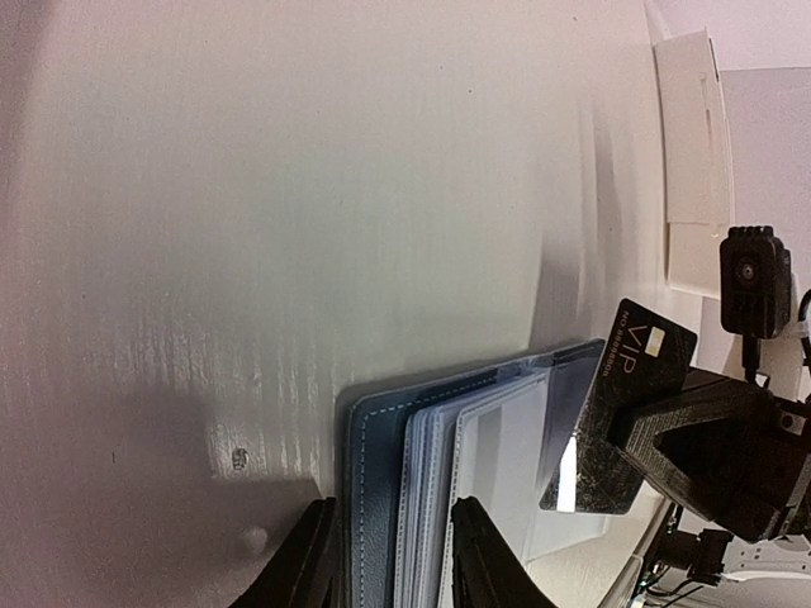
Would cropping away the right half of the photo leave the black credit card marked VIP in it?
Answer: no
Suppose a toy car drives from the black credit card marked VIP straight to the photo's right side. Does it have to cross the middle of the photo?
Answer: no
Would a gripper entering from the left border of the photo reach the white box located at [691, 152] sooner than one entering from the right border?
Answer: no
